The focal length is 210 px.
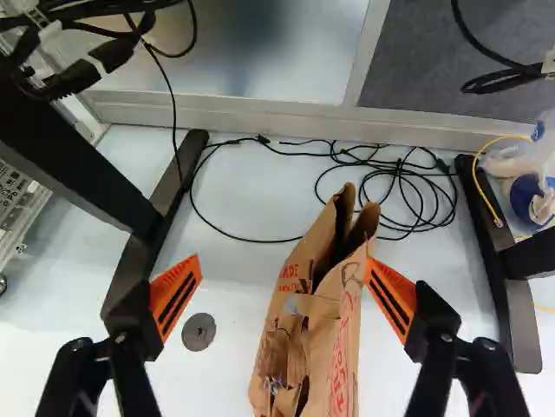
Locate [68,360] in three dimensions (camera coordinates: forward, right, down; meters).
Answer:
(0.090, -0.100, 0.066)

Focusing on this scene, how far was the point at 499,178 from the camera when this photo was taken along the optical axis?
2.106 ft

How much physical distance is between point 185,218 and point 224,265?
7.39 inches

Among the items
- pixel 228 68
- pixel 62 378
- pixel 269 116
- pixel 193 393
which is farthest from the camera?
pixel 269 116

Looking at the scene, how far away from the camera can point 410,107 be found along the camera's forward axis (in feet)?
1.99

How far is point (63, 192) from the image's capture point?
12.50 inches

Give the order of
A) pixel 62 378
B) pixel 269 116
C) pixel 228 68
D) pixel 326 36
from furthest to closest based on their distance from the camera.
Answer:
pixel 269 116
pixel 228 68
pixel 326 36
pixel 62 378

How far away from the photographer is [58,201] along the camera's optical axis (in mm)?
609

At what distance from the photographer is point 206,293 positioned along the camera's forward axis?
498 mm

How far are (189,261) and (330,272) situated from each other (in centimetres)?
13.5

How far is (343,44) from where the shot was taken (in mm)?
497

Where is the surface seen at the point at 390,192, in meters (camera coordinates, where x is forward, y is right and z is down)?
(0.635, 0.324, -0.075)

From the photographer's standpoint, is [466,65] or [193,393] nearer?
[193,393]

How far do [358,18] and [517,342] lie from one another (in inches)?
30.98

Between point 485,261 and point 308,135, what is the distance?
622mm

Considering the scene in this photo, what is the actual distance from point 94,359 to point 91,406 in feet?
0.06

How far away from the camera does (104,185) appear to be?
1.169ft

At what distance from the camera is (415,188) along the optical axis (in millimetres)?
640

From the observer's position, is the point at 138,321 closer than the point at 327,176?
Yes

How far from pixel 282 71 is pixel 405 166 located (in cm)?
48.0

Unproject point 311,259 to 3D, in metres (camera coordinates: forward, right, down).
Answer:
(0.231, 0.030, 0.047)

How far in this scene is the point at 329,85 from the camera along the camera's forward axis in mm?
584

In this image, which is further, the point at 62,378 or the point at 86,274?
the point at 86,274
